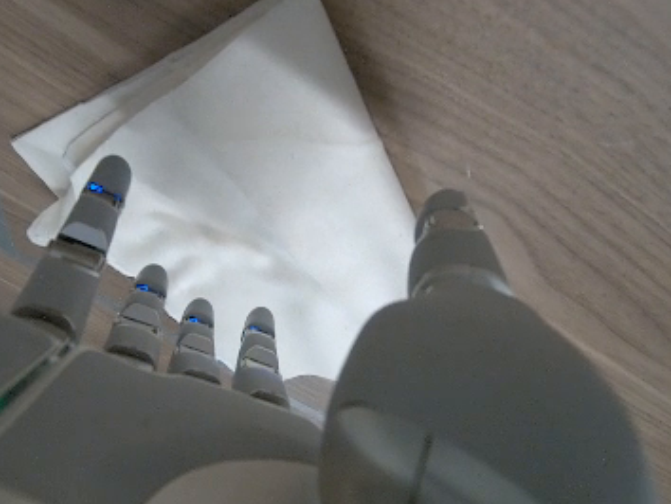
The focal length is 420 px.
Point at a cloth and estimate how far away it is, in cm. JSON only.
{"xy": [270, 218], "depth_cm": 20.7}
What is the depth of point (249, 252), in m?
0.247
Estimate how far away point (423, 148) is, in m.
0.175
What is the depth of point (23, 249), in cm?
37.9
